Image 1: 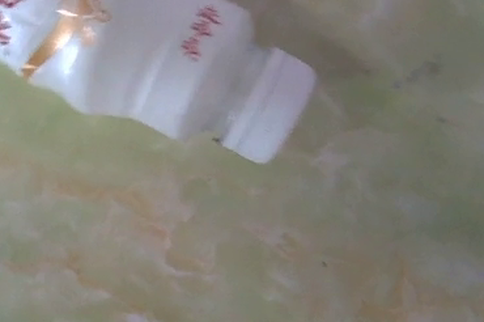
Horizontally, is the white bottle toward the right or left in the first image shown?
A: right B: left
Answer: B
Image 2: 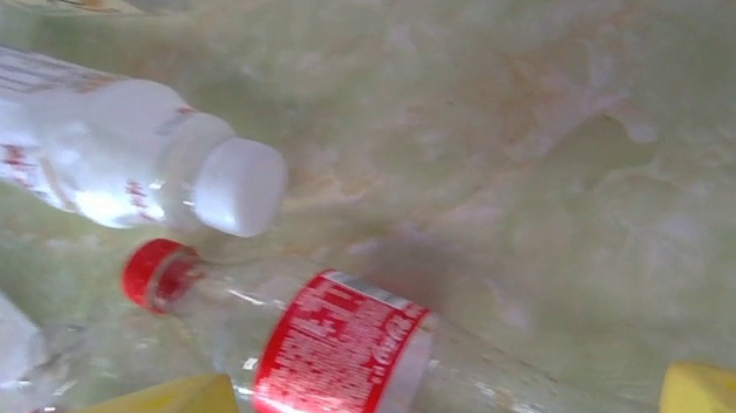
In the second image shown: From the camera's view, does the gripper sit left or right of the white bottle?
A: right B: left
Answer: A
